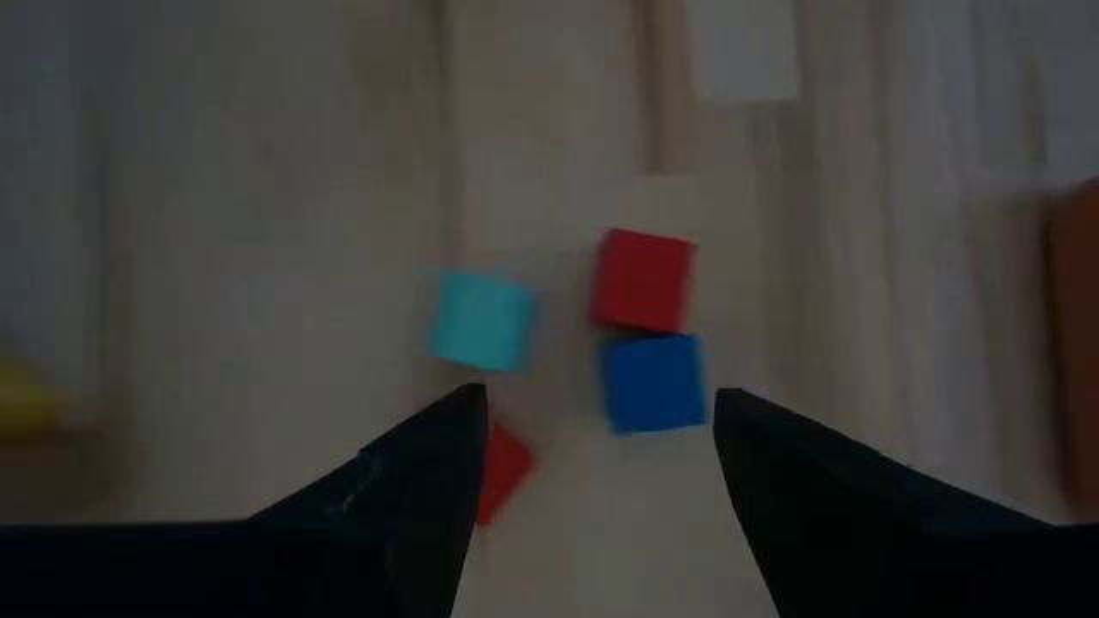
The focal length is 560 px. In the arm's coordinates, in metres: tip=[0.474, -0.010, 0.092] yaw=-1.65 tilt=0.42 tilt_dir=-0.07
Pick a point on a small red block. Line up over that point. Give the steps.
Small red block: at (500, 467)
Going straight down, the gripper lands at: (583, 378)
Gap right in the picture ≈ -0.029 m
Gap up in the picture ≈ -0.029 m
Picture right, in the arm's axes = (cos(yaw), sin(yaw)) = (cos(-1.65), sin(-1.65)) = (-0.079, -0.997)
Picture up, in the arm's axes = (-sin(yaw), cos(yaw)) = (0.997, -0.079)
Move = gap right × picture right + gap up × picture up = -0.029 × (-0.079, -0.997) + (-0.029) × (0.997, -0.079) = (-0.027, 0.031) m
New position = tip + move = (0.474, -0.010) + (-0.027, 0.031) = (0.447, 0.021) m
Length of the move = √((-0.027)² + 0.031²) = 0.041 m
Lined up already (within 0.02 m)? 0.041 ≥ 0.02, so no
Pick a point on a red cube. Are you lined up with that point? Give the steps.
Red cube: at (644, 280)
Going straight down, the gripper lands at: (583, 378)
Gap right in the picture ≈ 0.018 m
Gap up in the picture ≈ 0.034 m
Picture right, in the arm's axes = (cos(yaw), sin(yaw)) = (cos(-1.65), sin(-1.65)) = (-0.079, -0.997)
Picture up, in the arm's axes = (-sin(yaw), cos(yaw)) = (0.997, -0.079)
Move = gap right × picture right + gap up × picture up = 0.018 × (-0.079, -0.997) + 0.034 × (0.997, -0.079) = (0.032, -0.021) m
New position = tip + move = (0.474, -0.010) + (0.032, -0.021) = (0.506, -0.031) m
Length of the move = √(0.032² + (-0.021)²) = 0.038 m
Lined up (within 0.02 m)? 0.038 ≥ 0.02, so no
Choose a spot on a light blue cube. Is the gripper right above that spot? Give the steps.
Light blue cube: at (481, 321)
Going straight down, the gripper lands at: (583, 378)
Gap right in the picture ≈ -0.036 m
Gap up in the picture ≈ 0.020 m
Picture right, in the arm's axes = (cos(yaw), sin(yaw)) = (cos(-1.65), sin(-1.65)) = (-0.079, -0.997)
Picture up, in the arm's axes = (-sin(yaw), cos(yaw)) = (0.997, -0.079)
Move = gap right × picture right + gap up × picture up = -0.036 × (-0.079, -0.997) + 0.020 × (0.997, -0.079) = (0.023, 0.034) m
New position = tip + move = (0.474, -0.010) + (0.023, 0.034) = (0.497, 0.024) m
Length of the move = √(0.023² + 0.034²) = 0.041 m
Lined up (within 0.02 m)? 0.041 ≥ 0.02, so no
